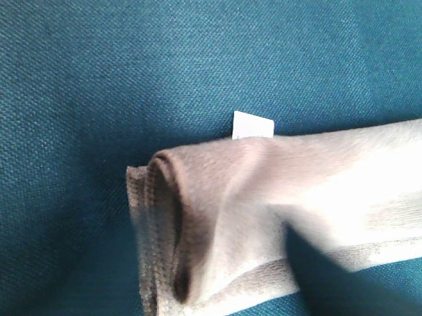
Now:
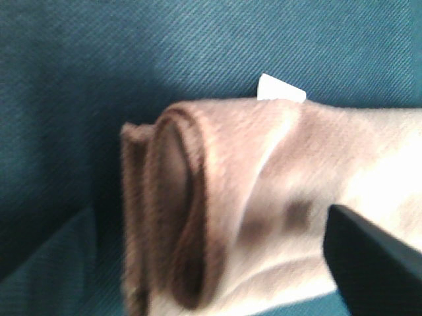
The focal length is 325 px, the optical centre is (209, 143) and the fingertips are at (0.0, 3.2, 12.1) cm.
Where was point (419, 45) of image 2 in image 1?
[372, 66]
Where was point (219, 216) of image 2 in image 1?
[195, 232]
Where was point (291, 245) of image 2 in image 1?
[268, 250]
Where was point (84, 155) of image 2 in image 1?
[98, 194]
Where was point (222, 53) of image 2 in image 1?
[198, 100]
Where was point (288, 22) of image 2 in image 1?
[251, 67]
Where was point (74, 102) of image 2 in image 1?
[89, 154]
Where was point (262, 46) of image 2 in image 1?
[231, 89]
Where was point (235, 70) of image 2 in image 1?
[210, 112]
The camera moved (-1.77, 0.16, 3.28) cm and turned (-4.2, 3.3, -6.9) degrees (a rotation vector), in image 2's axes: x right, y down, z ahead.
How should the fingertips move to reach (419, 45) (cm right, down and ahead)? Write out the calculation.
Match in image 1: (372, 66)
Lens distortion: small
With the camera's turn undone = (372, 66) rotated by (4.2, -3.3, 6.9) degrees = (361, 62)
Disparity in x = 361 - 419 = -58 px
Pixels from centre = 361 - 209 = 152 px
Depth = (focal length * move right - pixels from centre * move ahead) / disparity = (325 * (-1.77) - 152 * 3.28) / (-58) = (-575.25 - 498.56) / (-58) = -1073.81 / (-58) = 18.5 cm
Right of the camera ~ 11.8 cm
Down from the camera ~ -5.5 cm
Offset = (right, down, depth) - fingertips = (11.8, -5.5, 18.5) - (0.0, 3.2, 12.1) = (11.8, -8.7, 6.4) cm
Between the fingers? no
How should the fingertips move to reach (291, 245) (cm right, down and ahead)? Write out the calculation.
Match in image 1: (268, 250)
Lens distortion: small
With the camera's turn undone = (268, 250) rotated by (4.2, -3.3, 6.9) degrees = (236, 228)
Disparity in x = 236 - 291 = -55 px
Pixels from centre = 236 - 209 = 27 px
Depth = (focal length * move right - pixels from centre * move ahead) / disparity = (325 * (-1.77) - 27 * 3.28) / (-55) = (-575.25 - 88.56) / (-55) = -663.81 / (-55) = 12.1 cm
Right of the camera = (x - centre x) * depth / focal length = (291 - 209) * 12.1 / 325 = 3.1 cm
Down from the camera = (y - centre y) * depth / focal length = (245 - 143) * 12.1 / 325 = 3.8 cm
Offset = (right, down, depth) - fingertips = (3.1, 3.8, 12.1) - (0.0, 3.2, 12.1) = (3.1, 0.6, 0.0) cm
Between the fingers? maybe
